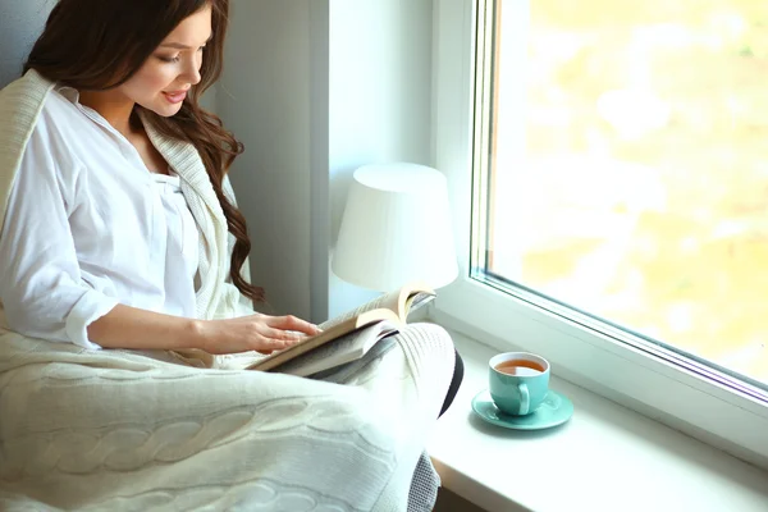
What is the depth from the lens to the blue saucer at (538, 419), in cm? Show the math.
Edge pixels: (472, 410), (573, 410)
Physical size across the line of sight ~ 15.4 cm
Size in the image = 573 - 472 = 101 px
Focal length ~ 1850 px
Depth = focal length * physical size / size in the image = 1850 * 15.4 / 101 = 282.1 cm
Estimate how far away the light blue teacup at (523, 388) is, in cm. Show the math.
Edge pixels: (519, 351), (519, 416)
Physical size across the line of sight ~ 9.6 cm
Size in the image = 416 - 351 = 65 px
Depth = focal length * physical size / size in the image = 1850 * 9.6 / 65 = 273.2 cm
